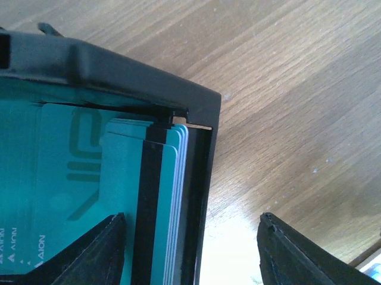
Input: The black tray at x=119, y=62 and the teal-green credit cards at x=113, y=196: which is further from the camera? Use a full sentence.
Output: Given the black tray at x=119, y=62 and the teal-green credit cards at x=113, y=196, the farther one from the lens is the teal-green credit cards.
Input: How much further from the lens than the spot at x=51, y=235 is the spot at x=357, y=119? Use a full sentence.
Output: Subtracting the depth of the spot at x=51, y=235 from that of the spot at x=357, y=119 gives 2.3 cm.
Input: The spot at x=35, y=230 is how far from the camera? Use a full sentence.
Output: The distance from the camera to the spot at x=35, y=230 is 11.1 cm.
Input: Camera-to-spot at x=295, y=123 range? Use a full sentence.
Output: Looking through the camera, the spot at x=295, y=123 is about 13.2 cm away.
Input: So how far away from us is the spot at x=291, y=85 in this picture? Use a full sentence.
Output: The camera depth at the spot at x=291, y=85 is 13.0 cm.
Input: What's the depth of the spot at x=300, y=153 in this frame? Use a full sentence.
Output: The spot at x=300, y=153 is at a depth of 13.4 cm.
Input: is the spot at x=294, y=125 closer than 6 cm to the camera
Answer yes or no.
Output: no
